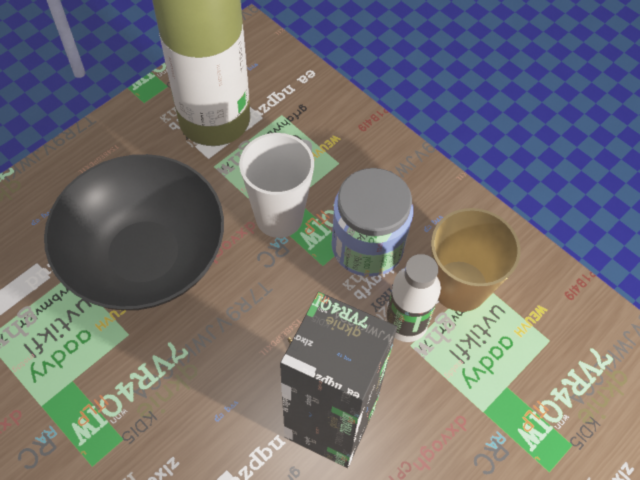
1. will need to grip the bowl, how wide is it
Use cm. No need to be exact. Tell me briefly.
In reality, the bowl is 19 centimeters wide.
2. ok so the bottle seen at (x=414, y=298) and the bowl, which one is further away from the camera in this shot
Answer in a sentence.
In this photo, of the bottle seen at (x=414, y=298) and the bowl, the more distant one is the bowl.
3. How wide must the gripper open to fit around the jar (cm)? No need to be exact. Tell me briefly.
The width of the jar is 8 centimeters.
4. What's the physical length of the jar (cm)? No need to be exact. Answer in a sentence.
The real-world length of the jar comes to approximately 12 centimeters.
